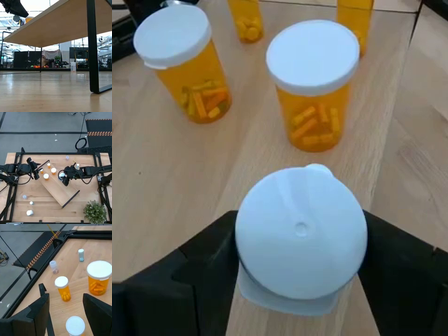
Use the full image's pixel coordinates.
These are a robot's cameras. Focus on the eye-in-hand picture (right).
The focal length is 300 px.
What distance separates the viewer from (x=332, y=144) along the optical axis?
7.58 inches

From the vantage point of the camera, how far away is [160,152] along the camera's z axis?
0.691 feet

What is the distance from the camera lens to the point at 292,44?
0.150 metres

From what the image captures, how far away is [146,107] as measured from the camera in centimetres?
23.2

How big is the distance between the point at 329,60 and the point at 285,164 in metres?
0.074

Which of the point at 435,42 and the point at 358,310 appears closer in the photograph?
the point at 358,310

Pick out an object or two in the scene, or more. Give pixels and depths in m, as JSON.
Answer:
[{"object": "white-capped pale bottle", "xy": [301, 236], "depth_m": 0.086}]

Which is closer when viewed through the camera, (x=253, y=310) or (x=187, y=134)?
(x=253, y=310)

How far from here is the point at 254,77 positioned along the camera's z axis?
0.233 meters

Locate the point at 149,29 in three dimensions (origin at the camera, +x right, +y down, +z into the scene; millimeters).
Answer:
(-76, -81, 171)

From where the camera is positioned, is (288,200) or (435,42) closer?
(288,200)

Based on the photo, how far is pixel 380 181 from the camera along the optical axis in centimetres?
33.5

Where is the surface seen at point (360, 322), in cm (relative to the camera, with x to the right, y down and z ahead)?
(7.3, 14.1, 27.6)

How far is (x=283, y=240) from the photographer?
0.282 ft

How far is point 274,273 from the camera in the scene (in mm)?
83

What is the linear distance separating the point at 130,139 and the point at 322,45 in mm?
156

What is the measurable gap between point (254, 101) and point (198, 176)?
70 millimetres

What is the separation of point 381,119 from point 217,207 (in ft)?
0.396
